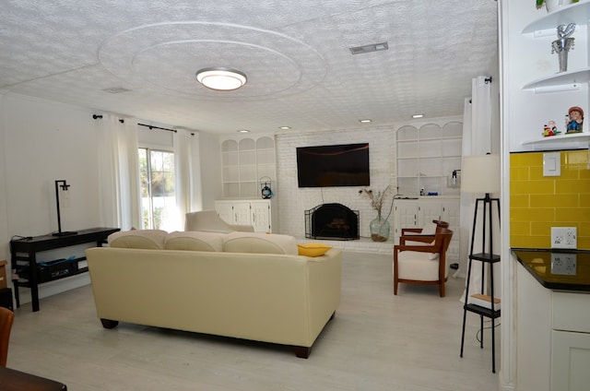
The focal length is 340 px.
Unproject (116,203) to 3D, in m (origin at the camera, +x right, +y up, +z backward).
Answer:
(-2.83, -0.12, -5.43)

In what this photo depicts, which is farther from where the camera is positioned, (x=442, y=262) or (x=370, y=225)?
(x=370, y=225)

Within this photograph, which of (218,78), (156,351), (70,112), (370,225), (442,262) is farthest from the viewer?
(370,225)

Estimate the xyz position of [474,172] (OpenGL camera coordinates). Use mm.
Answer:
(1349, 170, -2578)

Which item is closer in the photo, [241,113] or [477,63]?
[477,63]

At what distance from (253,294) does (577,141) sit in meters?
2.38

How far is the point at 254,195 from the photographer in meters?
8.34

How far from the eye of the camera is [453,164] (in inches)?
259

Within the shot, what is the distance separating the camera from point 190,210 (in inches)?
278

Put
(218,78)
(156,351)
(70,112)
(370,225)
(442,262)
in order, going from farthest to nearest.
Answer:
(370,225) > (70,112) > (442,262) > (218,78) > (156,351)

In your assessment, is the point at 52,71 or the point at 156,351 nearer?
the point at 156,351

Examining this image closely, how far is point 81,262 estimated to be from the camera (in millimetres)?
5191

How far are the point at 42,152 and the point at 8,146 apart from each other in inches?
16.1

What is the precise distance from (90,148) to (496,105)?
18.0 feet

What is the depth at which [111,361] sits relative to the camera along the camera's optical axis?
2.76 m

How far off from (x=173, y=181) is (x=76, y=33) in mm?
4423

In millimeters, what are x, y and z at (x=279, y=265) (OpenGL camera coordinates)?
(-118, -539, -2652)

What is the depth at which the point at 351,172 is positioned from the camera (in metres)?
7.31

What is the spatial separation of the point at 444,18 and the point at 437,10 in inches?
6.4

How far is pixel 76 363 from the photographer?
2.74 metres

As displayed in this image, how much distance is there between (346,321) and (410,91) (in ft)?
9.94

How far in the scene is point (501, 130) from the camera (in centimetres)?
210

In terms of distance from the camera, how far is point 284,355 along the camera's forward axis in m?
2.79
